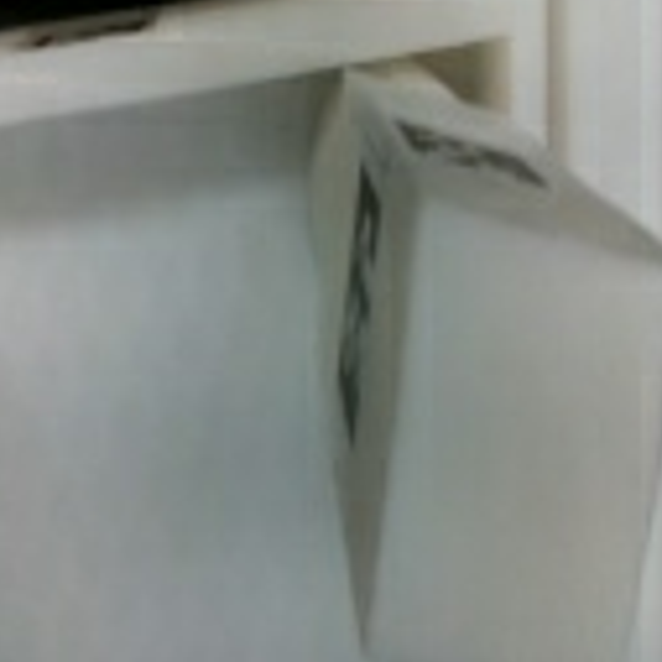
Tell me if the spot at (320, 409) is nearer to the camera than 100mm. no
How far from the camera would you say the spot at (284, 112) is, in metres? 0.175m
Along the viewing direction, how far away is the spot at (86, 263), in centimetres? 17.5cm
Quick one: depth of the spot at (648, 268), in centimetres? 9.0cm
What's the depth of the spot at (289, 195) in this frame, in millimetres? 178mm
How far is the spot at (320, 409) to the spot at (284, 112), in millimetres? 39mm
